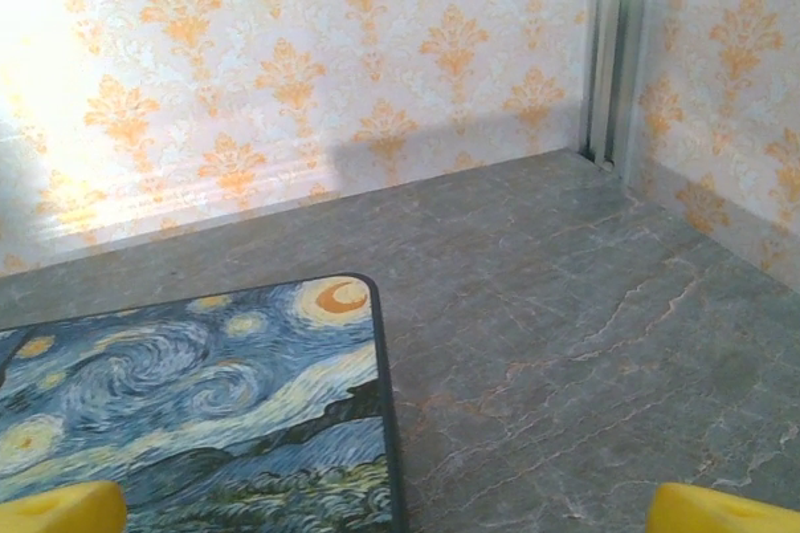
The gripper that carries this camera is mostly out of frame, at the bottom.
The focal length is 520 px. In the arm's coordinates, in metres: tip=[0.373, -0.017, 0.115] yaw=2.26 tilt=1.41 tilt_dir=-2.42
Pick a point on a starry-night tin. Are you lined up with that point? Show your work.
Starry-night tin: pixel (208, 424)
Where the gripper would land if it went straight down: below the picture
Offset right in the picture ≈ -0.059 m
Offset up in the picture ≈ 0.053 m
Picture right, in the arm's axes = (cos(yaw), sin(yaw)) = (cos(2.26), sin(2.26)) = (-0.636, 0.772)
Picture up, in the arm's axes = (-sin(yaw), cos(yaw)) = (-0.772, -0.636)
Move = offset right × picture right + offset up × picture up = -0.059 × (-0.636, 0.772) + 0.053 × (-0.772, -0.636) = (-0.003, -0.079) m
Target = tip + move = (0.373, -0.017) + (-0.003, -0.079) = (0.370, -0.096) m
Length of the move = √((-0.003)² + (-0.079)²) = 0.079 m
Lined up (within 0.02 m)? 0.079 ≥ 0.02, so no
